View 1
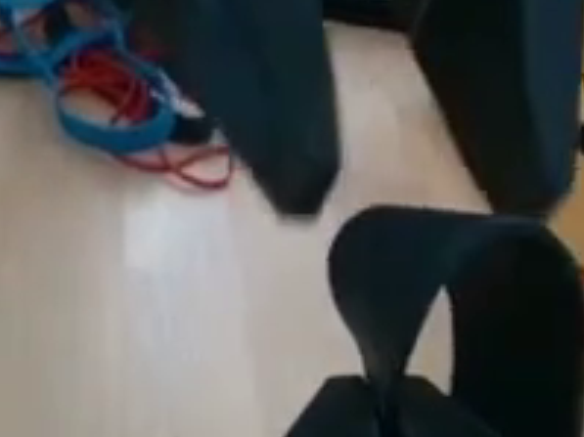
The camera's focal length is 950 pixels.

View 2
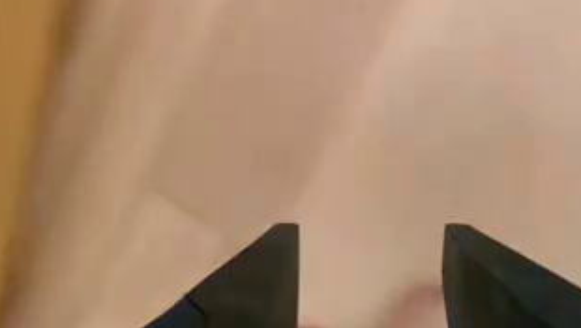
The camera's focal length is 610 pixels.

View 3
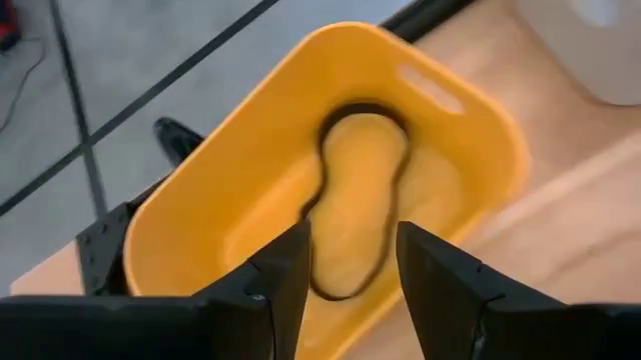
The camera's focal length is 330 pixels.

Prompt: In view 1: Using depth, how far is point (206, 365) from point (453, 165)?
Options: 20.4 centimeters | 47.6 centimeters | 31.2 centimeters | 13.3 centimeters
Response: 20.4 centimeters

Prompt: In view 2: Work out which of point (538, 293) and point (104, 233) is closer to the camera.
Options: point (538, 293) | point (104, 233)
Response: point (538, 293)

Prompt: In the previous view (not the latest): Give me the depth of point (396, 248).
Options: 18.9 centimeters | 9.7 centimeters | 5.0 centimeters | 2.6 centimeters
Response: 18.9 centimeters

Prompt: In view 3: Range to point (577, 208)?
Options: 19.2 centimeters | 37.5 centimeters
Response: 19.2 centimeters

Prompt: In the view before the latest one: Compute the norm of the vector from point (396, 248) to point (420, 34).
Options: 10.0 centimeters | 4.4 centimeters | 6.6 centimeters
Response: 6.6 centimeters

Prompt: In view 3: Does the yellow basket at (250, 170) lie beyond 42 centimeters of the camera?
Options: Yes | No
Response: No

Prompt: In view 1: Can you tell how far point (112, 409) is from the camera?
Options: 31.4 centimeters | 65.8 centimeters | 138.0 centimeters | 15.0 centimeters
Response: 31.4 centimeters

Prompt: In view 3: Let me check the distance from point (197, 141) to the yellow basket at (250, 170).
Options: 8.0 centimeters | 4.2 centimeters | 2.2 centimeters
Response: 8.0 centimeters

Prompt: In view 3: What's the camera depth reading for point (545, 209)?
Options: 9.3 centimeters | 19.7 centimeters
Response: 19.7 centimeters

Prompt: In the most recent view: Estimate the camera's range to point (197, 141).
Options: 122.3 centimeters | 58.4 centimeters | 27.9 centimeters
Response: 27.9 centimeters

